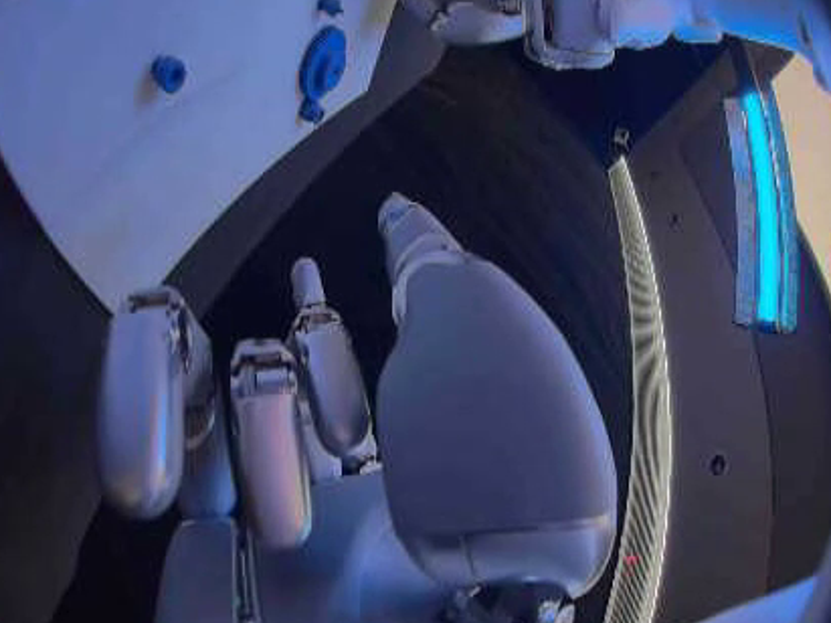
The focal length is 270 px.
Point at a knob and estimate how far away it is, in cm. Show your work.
Position in the image: (322, 59)
Opposite edges: (305, 118), (335, 27)
Apparent span = sqrt((335 - 305)^2 + (118 - 27)^2) = 96 px
True span: about 7.8 cm
Distance from the camera = focal length * true span / apparent span = 270 * 7.8 / 96 = 21.9 cm
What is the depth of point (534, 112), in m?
1.723
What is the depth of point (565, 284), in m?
1.134
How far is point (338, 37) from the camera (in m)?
0.202
